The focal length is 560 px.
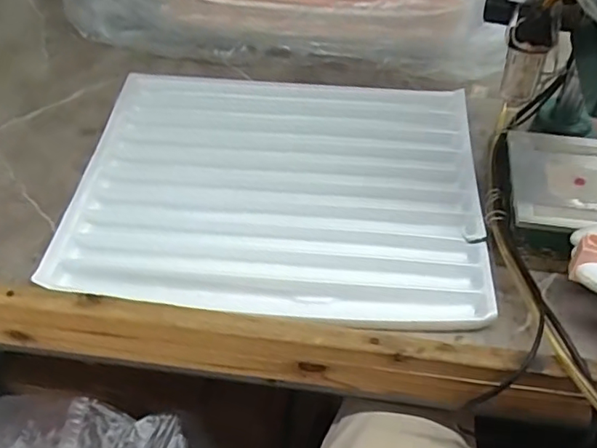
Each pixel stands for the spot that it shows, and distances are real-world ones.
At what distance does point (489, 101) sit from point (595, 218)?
0.231 metres

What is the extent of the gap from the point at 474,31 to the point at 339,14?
6.42 inches

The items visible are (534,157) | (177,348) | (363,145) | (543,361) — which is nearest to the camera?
(543,361)

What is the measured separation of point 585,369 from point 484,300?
0.093 metres

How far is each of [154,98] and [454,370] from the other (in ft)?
1.470

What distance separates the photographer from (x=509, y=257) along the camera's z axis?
1.599ft

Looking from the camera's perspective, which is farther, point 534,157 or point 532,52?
point 534,157

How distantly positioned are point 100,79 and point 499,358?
1.785 feet

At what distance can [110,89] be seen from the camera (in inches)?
26.00

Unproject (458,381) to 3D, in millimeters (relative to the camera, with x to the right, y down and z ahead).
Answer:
(131, 129, 453)

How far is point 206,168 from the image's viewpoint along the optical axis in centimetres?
59.0

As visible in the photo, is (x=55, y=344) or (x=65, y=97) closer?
(x=55, y=344)

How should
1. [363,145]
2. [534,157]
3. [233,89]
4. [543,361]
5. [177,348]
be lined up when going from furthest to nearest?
[233,89], [363,145], [534,157], [177,348], [543,361]

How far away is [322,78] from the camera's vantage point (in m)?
0.708

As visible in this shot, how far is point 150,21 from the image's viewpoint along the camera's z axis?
71.2cm

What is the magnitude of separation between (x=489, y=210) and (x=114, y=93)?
437 millimetres

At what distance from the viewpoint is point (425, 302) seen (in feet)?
1.569

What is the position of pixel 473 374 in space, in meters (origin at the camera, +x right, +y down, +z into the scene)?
(0.140, 0.120, 0.440)

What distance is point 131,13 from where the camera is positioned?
2.318 ft

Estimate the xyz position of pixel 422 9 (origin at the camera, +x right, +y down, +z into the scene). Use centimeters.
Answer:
(14.4, -24.7, 63.8)

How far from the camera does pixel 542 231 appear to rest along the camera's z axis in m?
0.494

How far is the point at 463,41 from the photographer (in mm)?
666

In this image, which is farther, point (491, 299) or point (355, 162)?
point (355, 162)
